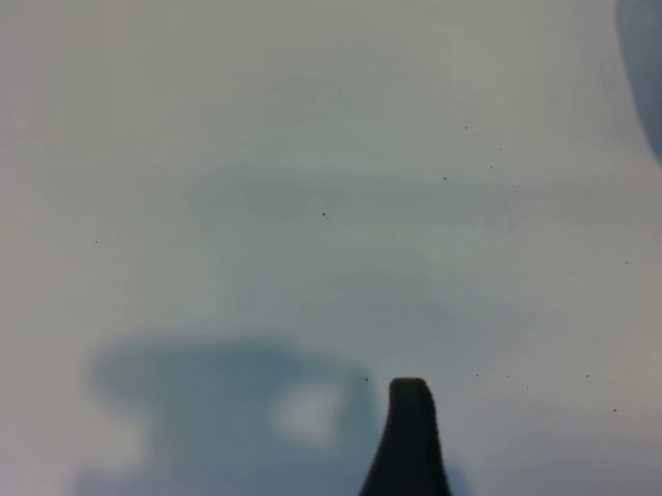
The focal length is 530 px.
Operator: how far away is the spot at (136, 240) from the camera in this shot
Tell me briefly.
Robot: It's roughly 18.7 centimeters from the lens.
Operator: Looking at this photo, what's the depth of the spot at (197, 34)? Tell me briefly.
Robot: Roughly 20.4 centimeters.
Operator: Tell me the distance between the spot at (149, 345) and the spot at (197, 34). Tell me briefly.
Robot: It's about 11.6 centimeters.
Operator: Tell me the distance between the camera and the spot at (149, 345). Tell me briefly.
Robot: I'd say 18.1 centimeters.
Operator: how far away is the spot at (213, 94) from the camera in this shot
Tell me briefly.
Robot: Maybe 19.9 centimeters.
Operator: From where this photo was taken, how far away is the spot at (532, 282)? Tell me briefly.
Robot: It's about 18.8 centimeters away.
